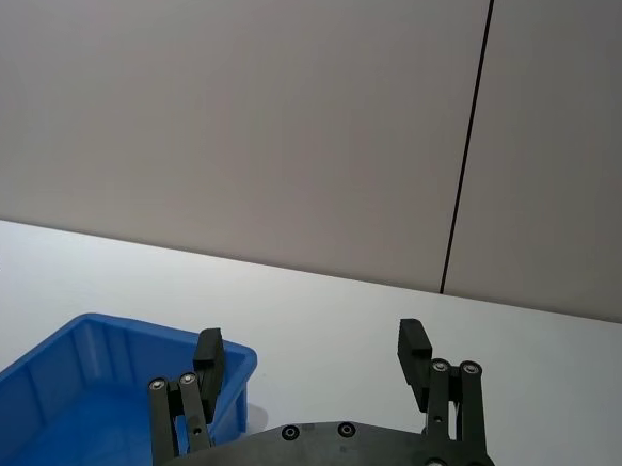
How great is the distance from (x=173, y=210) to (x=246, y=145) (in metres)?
0.17

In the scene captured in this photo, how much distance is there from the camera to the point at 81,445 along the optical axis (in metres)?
0.33

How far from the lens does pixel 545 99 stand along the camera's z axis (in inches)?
17.97

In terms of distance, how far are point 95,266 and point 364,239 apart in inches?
15.42

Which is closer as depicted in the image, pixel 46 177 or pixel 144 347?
pixel 144 347

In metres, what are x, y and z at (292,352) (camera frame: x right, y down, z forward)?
(-0.020, 0.128, 0.453)

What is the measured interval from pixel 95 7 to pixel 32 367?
47.6 centimetres

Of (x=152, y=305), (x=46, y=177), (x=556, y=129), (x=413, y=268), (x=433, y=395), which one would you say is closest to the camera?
(x=433, y=395)

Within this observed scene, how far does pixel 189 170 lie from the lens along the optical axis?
61.3 centimetres

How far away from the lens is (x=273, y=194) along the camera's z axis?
0.59m

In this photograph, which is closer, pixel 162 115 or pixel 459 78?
pixel 459 78

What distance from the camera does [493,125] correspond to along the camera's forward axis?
0.48 m

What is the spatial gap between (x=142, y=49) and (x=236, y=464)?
59.7cm

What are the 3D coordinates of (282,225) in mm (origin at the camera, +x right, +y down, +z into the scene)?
(-42, -11, 608)

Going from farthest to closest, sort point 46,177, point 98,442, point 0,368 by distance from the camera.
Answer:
point 46,177
point 0,368
point 98,442

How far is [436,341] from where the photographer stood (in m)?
0.48

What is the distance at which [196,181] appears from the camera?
0.62 m

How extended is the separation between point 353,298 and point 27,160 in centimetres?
58.9

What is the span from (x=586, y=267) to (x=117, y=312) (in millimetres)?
570

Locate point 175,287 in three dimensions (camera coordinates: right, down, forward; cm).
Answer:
(-18.3, 7.3, 56.2)

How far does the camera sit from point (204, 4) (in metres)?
0.52

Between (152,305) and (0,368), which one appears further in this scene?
(152,305)

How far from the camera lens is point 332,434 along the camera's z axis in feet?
0.33
